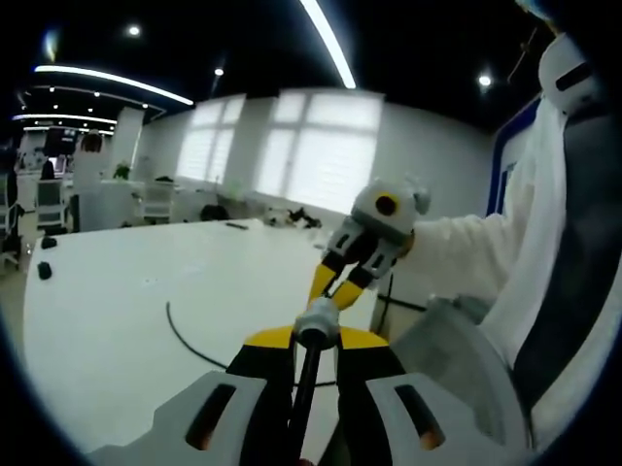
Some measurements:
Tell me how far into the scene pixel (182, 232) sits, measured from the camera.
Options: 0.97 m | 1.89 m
0.97 m
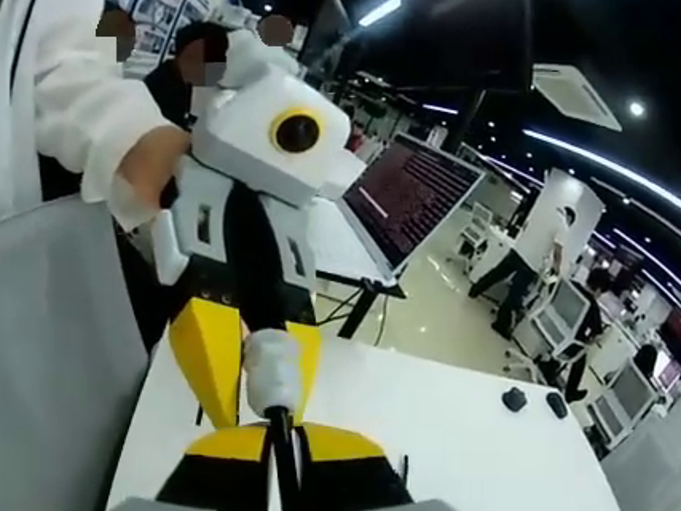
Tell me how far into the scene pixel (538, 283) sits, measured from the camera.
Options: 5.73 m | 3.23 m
3.23 m
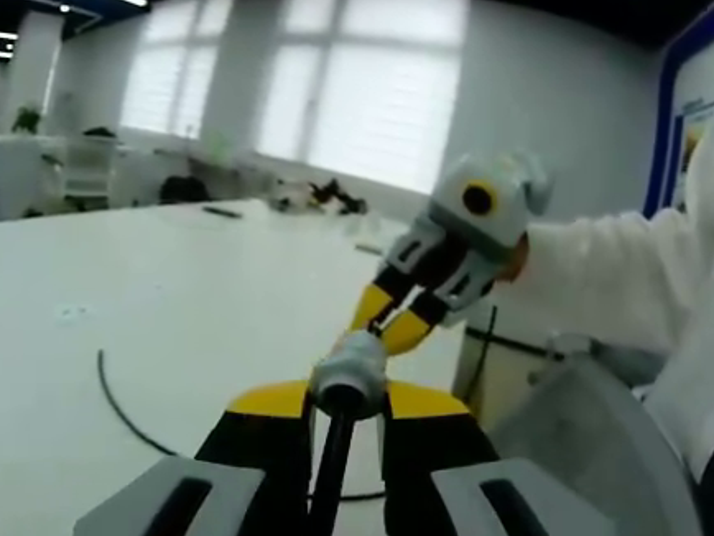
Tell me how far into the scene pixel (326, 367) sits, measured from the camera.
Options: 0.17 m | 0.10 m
0.10 m
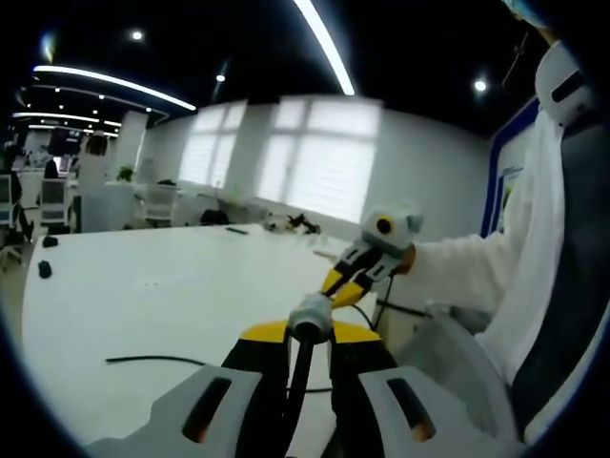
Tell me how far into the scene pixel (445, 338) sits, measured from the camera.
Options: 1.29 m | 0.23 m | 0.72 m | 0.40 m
0.23 m
